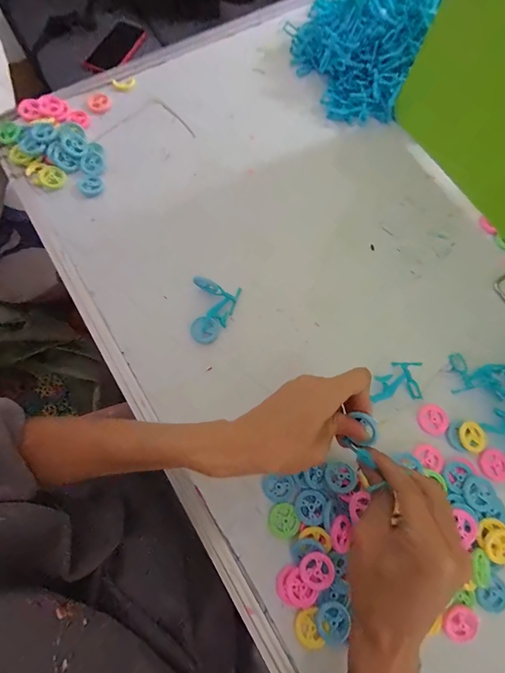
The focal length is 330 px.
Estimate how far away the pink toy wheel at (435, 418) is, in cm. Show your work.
Opposite edges: (433, 403), (433, 436)
Physical span ≈ 3.4 cm
Span in the image = 436 − 403 = 33 px
Distance from the camera = focal length × physical span / span in the image = 330 × 3.4 / 33 = 34.0 cm
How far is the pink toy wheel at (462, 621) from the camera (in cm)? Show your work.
Opposite edges: (460, 604), (460, 643)
Physical span ≈ 3.4 cm
Span in the image = 643 − 604 = 39 px
Distance from the camera = focal length × physical span / span in the image = 330 × 3.4 / 39 = 28.8 cm
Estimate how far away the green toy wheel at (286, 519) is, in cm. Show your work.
Opposite edges: (284, 502), (284, 540)
Physical span ≈ 3.5 cm
Span in the image = 540 − 502 = 38 px
Distance from the camera = focal length × physical span / span in the image = 330 × 3.5 / 38 = 30.4 cm
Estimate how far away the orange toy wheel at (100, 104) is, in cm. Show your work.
Opposite edges: (87, 103), (111, 103)
Physical span ≈ 3.3 cm
Span in the image = 111 − 87 = 24 px
Distance from the camera = focal length × physical span / span in the image = 330 × 3.3 / 24 = 45.4 cm
